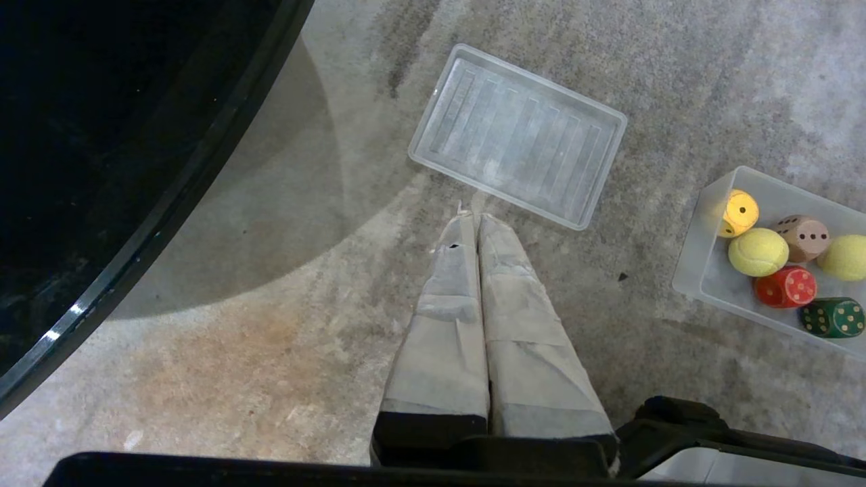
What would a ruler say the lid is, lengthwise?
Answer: 10.9 inches
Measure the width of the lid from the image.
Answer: 7.4 inches
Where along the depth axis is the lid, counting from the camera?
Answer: 24.7 inches
